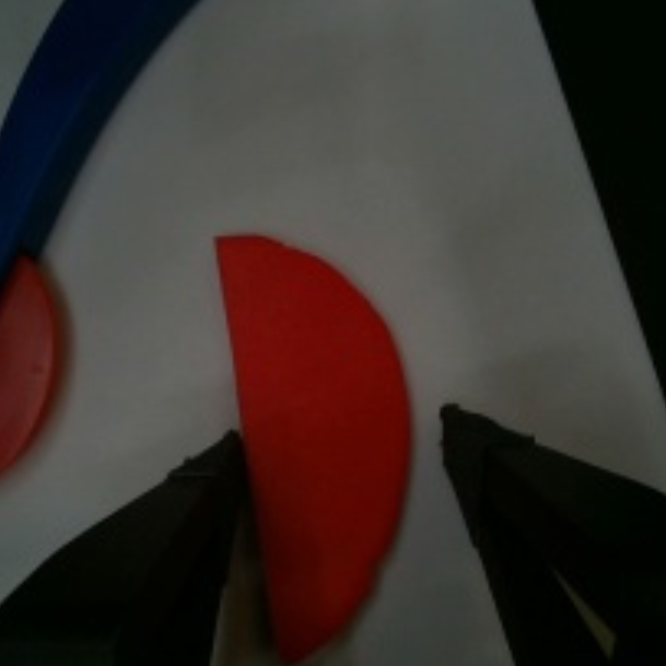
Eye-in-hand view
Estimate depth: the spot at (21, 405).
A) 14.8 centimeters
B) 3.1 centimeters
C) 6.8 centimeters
A
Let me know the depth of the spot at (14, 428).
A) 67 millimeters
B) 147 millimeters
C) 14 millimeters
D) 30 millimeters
B
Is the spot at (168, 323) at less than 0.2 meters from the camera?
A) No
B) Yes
B
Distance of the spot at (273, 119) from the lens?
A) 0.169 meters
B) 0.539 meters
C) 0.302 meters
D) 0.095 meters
A
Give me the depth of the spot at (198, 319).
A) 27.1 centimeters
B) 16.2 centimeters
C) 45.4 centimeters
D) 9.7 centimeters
B
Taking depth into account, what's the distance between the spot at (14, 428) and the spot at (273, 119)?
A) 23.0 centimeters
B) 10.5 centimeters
B
